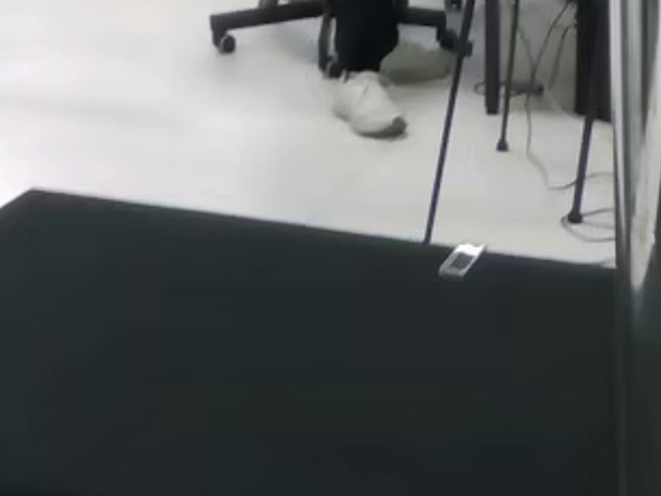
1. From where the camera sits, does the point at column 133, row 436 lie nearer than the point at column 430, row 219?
yes
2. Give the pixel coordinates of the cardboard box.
I'd need a view that shows the cardboard box, and this one doesn't.
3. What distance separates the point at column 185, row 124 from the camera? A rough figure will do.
The point at column 185, row 124 appears at a camera distance of 3.3 m.
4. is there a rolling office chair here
yes
